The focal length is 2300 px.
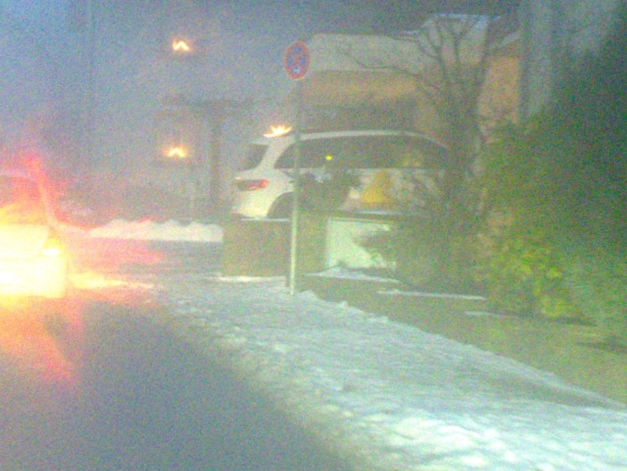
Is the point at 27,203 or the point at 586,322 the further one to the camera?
the point at 27,203

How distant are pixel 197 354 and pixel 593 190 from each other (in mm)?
4185

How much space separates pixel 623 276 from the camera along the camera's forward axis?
14.9 metres

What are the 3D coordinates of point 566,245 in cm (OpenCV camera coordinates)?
(179, 7, 1637)

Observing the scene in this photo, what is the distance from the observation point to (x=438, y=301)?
20.2 m

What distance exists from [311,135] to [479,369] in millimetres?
9040

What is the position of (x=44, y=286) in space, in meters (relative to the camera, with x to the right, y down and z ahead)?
(-2.32, 0.44, 19.75)

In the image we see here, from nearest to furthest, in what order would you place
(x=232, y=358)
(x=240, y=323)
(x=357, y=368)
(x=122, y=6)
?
1. (x=357, y=368)
2. (x=232, y=358)
3. (x=240, y=323)
4. (x=122, y=6)

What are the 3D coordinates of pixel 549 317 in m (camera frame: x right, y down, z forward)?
(1.86, 0.64, 18.21)

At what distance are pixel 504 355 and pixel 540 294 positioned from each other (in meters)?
0.85

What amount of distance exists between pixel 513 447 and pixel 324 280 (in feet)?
43.9

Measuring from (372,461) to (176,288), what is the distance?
43.5 ft

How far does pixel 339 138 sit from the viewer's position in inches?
1005

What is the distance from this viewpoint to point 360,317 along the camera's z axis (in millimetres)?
21199

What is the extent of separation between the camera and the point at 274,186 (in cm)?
3025

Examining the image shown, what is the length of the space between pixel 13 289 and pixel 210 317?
1949 millimetres

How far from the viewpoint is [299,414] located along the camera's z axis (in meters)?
13.9

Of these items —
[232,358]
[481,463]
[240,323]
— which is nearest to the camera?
[481,463]

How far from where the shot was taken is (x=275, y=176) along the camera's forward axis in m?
30.2

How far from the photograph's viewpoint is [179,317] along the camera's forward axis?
2162 centimetres

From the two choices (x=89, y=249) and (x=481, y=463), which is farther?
(x=89, y=249)

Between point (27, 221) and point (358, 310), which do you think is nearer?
point (27, 221)

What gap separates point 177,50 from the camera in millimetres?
59325
